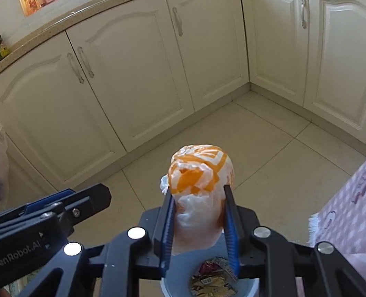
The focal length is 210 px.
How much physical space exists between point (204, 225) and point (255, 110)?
1.174 meters

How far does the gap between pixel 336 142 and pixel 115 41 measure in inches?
44.00

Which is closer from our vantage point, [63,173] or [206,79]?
[63,173]

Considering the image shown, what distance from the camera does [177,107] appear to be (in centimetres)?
108.0

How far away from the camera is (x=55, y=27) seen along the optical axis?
22.23 inches

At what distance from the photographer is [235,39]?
1.021m

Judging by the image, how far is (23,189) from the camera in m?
0.825

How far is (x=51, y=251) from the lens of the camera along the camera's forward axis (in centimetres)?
7.1

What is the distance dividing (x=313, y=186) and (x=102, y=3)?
1112mm

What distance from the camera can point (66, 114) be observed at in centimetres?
78.0

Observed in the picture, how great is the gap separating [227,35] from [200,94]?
13.84 inches

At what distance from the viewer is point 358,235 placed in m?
0.154

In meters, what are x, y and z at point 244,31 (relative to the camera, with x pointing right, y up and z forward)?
(0.332, 0.651, 1.013)

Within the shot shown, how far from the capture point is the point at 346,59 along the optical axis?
2.016 ft

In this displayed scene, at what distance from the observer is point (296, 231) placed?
66.4cm

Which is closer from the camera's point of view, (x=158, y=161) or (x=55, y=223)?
(x=55, y=223)

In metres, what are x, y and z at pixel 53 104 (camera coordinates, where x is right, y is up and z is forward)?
(-0.524, 0.170, 0.722)

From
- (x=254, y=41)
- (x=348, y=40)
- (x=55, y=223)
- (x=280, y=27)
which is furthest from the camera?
(x=254, y=41)

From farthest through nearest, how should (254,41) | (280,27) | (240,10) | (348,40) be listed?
(254,41), (240,10), (280,27), (348,40)

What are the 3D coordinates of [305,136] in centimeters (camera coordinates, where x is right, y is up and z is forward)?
(62.0, 5.9, 95.7)

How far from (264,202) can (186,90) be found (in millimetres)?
657

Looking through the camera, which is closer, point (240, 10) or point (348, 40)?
point (348, 40)

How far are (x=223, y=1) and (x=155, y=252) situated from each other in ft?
3.621
